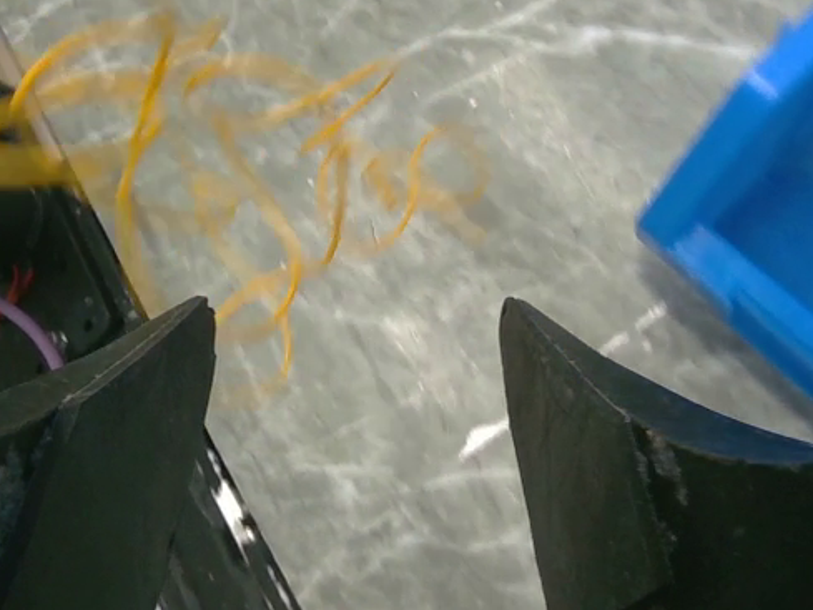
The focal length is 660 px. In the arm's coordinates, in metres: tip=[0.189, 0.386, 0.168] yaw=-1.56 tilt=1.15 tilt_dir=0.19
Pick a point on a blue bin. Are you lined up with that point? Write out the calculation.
Blue bin: pixel (778, 208)
Going straight down, the gripper lands at: (501, 353)
Offset right in the picture ≈ 0.112 m
Offset up in the picture ≈ 0.053 m
Picture right, in the arm's axes = (cos(yaw), sin(yaw)) = (cos(-1.56), sin(-1.56)) = (0.011, -1.000)
Picture up, in the arm's axes = (-sin(yaw), cos(yaw)) = (1.000, 0.011)
Move = offset right · picture right + offset up · picture up = 0.112 · (0.011, -1.000) + 0.053 · (1.000, 0.011) = (0.054, -0.111) m
New position = tip + move = (0.189, 0.386) + (0.054, -0.111) = (0.243, 0.275) m
Length of the move = √(0.054² + (-0.111)²) = 0.123 m
Lined up (within 0.02 m)? 0.123 ≥ 0.02, so no
